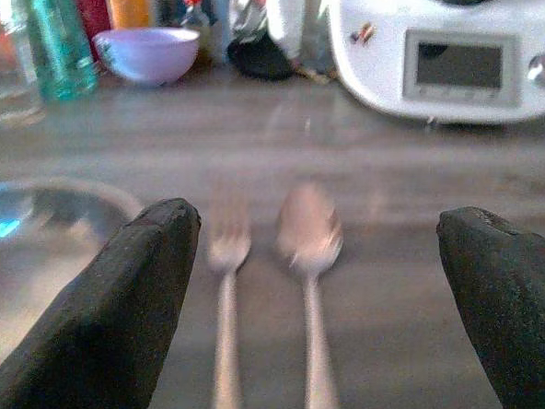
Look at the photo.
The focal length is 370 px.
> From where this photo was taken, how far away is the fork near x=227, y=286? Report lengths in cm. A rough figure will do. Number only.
20
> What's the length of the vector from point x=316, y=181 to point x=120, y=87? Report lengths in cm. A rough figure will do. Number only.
37
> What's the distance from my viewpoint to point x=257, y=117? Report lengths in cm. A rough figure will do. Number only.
44
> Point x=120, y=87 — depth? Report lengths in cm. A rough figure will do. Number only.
53
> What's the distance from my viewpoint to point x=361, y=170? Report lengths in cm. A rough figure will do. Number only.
33
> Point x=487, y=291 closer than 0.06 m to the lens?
no
